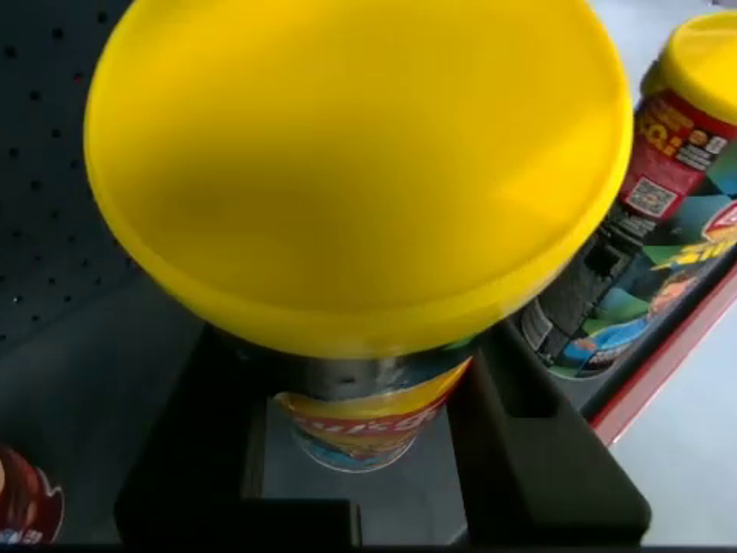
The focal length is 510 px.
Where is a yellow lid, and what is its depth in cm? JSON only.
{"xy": [358, 154], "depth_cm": 6.1}
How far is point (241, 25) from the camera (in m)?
0.070
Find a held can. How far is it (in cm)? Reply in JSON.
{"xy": [703, 139], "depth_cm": 19.3}
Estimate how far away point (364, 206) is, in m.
0.059
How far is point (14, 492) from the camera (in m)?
0.257
